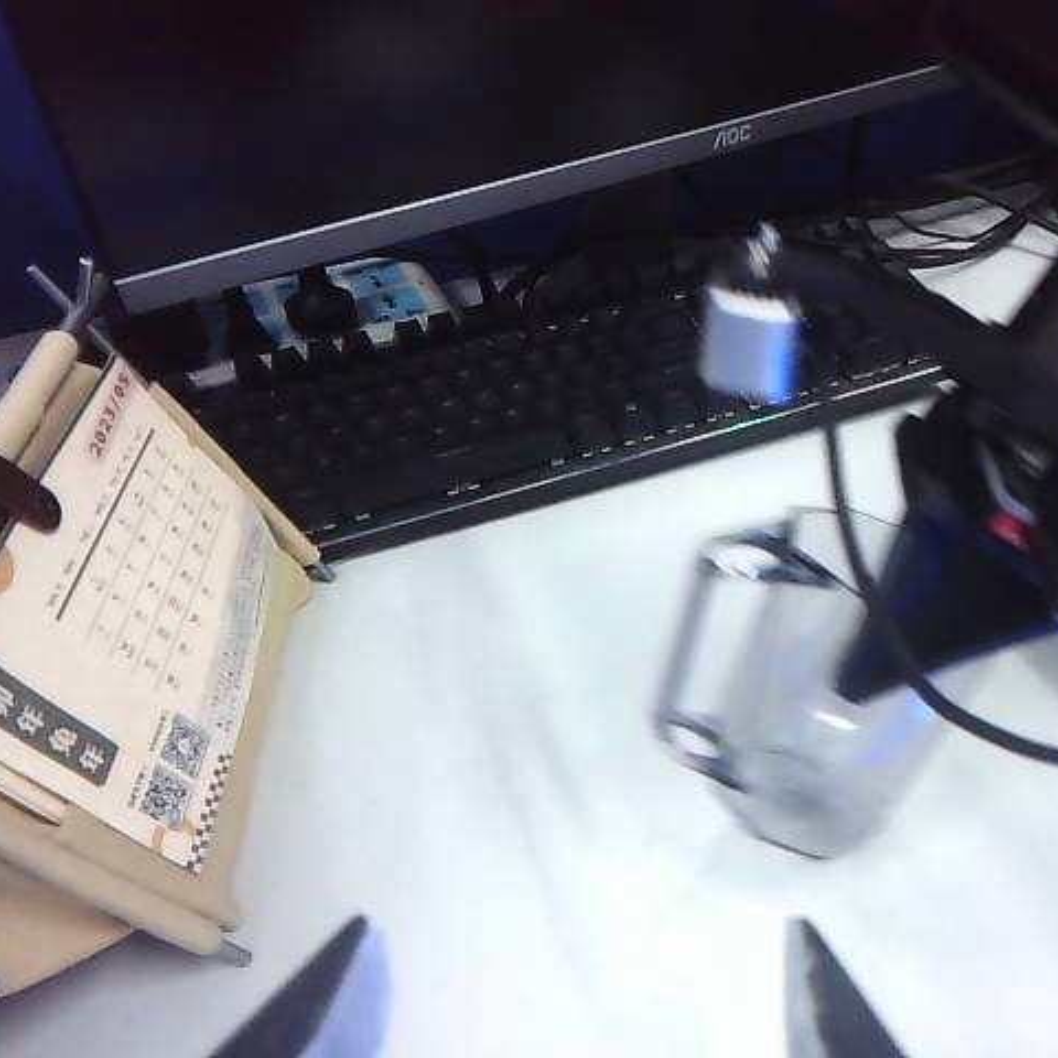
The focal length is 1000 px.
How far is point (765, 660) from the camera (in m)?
0.315
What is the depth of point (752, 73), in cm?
51.7
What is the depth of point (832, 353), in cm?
56.3
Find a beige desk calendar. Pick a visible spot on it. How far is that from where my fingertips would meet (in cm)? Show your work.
Where the fingertips would meet: pixel (580, 933), depth ≈ 9.5 cm
Beige desk calendar: pixel (117, 633), depth ≈ 34.7 cm
Ahead = object depth - fingertip depth = 34.7 - 9.5 = 25.2 cm
Right of the fingertips ≈ -18.4 cm
Down from the fingertips ≈ -0.3 cm
Straight-line distance = √(ahead² + right² + down²) = √(25.2² + (-18.4)² + (-0.3)²) = 31.2 cm
